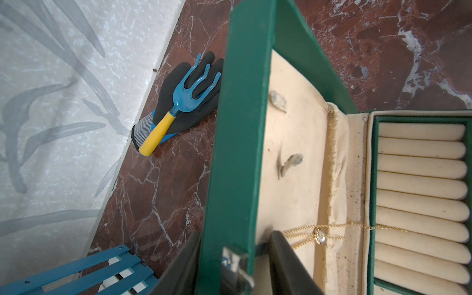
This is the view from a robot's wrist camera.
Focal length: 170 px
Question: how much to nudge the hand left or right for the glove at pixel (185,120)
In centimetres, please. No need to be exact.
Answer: 10 to the left

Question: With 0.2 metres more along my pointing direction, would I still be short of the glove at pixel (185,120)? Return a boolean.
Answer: true

